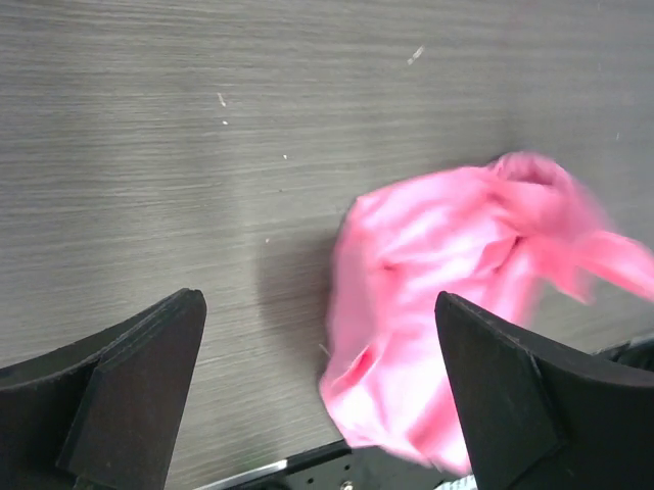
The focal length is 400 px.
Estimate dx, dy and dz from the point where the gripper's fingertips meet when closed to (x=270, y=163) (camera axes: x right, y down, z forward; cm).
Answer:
(-4.5, -8.9, 19.0)

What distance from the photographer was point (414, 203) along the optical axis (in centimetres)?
39.9

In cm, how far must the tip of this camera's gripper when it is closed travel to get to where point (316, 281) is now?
22.4

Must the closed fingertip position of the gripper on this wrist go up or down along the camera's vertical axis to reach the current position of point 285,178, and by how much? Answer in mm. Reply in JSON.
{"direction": "up", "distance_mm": 78}

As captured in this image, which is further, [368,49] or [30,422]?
[368,49]

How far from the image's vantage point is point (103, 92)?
28.6cm

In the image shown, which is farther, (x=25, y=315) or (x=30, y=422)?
(x=25, y=315)

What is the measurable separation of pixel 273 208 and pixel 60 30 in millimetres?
193

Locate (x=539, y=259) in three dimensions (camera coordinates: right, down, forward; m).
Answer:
(0.218, 0.013, 0.412)

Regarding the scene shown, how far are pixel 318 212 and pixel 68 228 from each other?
19.5cm

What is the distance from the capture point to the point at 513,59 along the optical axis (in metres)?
0.418

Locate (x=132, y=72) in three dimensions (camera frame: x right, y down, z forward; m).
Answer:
(-0.143, -0.128, 0.291)

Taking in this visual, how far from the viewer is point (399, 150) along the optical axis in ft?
1.259

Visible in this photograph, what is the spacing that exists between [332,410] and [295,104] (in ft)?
0.948

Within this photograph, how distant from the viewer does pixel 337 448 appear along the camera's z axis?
41.4cm

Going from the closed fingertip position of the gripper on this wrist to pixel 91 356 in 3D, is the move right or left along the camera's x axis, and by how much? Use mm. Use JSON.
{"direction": "left", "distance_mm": 46}

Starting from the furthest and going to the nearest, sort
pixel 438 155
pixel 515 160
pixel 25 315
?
pixel 515 160 → pixel 438 155 → pixel 25 315

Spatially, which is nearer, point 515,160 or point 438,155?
point 438,155

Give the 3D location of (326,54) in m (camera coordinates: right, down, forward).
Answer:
(-0.001, -0.165, 0.342)

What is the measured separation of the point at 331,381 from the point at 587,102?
0.433 meters

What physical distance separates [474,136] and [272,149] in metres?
0.216

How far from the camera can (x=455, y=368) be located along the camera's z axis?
4.98 inches

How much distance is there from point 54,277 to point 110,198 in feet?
0.231

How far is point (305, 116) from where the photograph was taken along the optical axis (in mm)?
344

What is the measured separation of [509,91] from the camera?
42.3 centimetres

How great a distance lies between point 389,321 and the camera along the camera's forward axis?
0.398m

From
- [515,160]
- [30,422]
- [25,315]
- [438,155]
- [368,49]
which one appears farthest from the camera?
[515,160]
